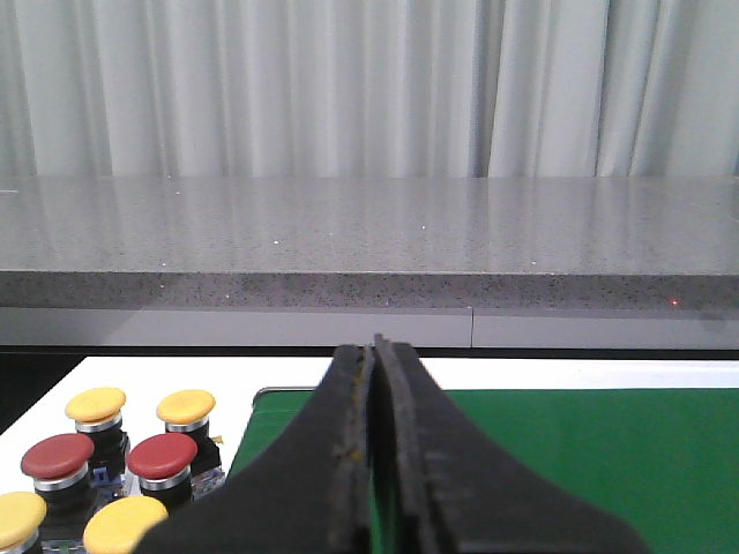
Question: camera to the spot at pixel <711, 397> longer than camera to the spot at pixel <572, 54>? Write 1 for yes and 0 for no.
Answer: 0

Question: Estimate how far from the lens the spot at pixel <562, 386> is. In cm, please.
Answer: 53.9cm.

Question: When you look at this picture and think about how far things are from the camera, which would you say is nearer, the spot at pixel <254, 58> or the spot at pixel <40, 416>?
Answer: The spot at pixel <40, 416>.

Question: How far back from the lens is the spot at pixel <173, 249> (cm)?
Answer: 65.5cm.

